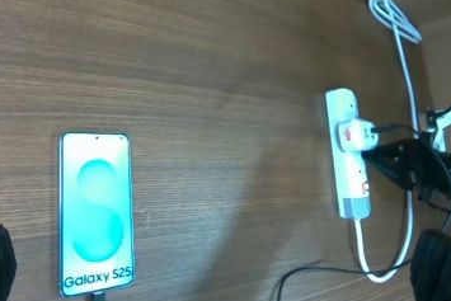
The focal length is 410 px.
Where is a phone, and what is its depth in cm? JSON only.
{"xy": [95, 221], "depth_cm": 38.2}
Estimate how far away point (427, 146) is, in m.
0.57
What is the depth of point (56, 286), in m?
0.35
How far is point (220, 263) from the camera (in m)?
0.47
